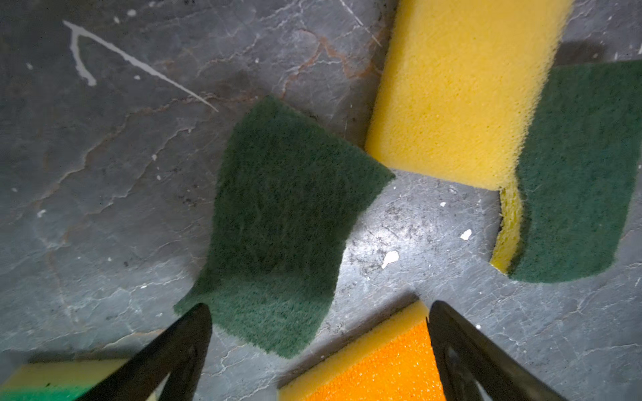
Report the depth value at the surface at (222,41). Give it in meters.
0.107 meters

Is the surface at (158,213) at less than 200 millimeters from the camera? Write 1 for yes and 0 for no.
1

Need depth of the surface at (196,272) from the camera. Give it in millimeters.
130 millimeters

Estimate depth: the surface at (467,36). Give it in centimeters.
9.5 centimeters

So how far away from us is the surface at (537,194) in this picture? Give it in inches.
4.6 inches

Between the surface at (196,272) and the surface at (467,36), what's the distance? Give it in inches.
6.8 inches

